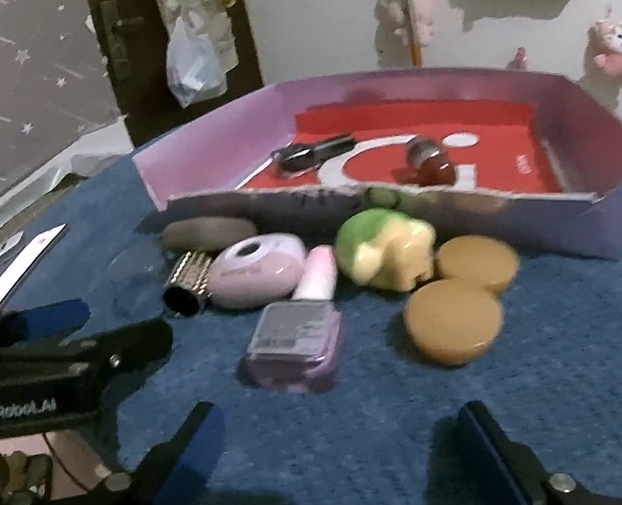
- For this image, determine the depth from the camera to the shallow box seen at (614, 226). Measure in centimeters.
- 14.5 centimeters
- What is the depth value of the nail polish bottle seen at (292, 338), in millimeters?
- 139 millimeters
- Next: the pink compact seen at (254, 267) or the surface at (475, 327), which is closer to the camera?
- the surface at (475, 327)
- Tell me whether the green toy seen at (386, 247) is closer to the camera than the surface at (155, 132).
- yes
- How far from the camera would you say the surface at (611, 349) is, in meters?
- 0.115 meters
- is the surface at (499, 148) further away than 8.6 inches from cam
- yes
